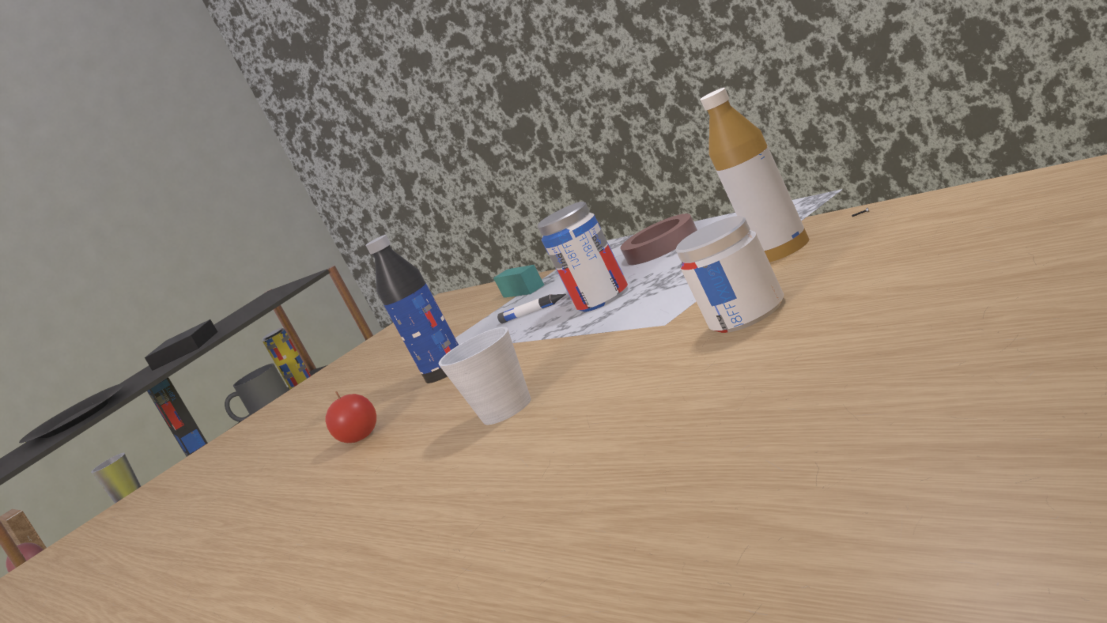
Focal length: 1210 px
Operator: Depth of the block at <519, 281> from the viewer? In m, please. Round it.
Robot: about 1.8 metres
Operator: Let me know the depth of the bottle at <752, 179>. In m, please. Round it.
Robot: about 1.4 metres
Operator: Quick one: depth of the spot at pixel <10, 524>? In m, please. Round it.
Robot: about 2.5 metres
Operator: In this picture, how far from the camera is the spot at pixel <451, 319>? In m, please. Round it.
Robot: about 1.9 metres
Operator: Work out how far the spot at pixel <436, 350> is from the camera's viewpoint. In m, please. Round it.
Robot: about 1.6 metres
